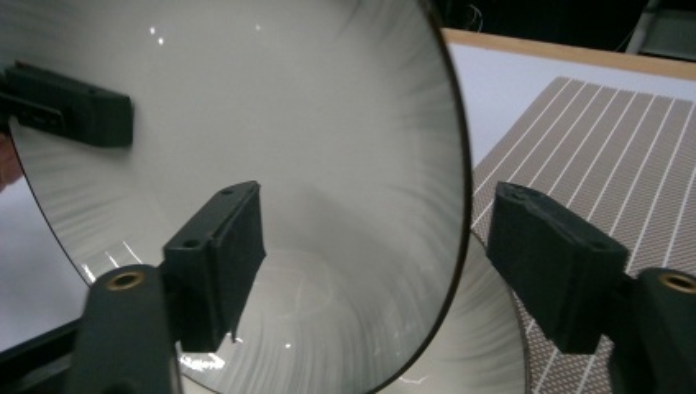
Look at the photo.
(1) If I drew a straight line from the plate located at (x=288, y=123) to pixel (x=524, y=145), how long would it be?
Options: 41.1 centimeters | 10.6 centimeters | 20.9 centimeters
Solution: 20.9 centimeters
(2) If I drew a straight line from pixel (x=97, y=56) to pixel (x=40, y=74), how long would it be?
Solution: 2.0 centimeters
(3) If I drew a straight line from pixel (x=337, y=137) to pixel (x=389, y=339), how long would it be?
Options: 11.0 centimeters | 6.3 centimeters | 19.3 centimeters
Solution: 6.3 centimeters
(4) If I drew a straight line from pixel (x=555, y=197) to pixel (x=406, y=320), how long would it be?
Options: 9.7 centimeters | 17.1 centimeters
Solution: 17.1 centimeters
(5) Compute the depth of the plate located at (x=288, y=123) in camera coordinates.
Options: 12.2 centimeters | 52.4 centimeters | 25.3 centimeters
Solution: 12.2 centimeters
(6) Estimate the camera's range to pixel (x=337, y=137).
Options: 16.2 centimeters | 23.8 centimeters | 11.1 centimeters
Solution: 11.1 centimeters
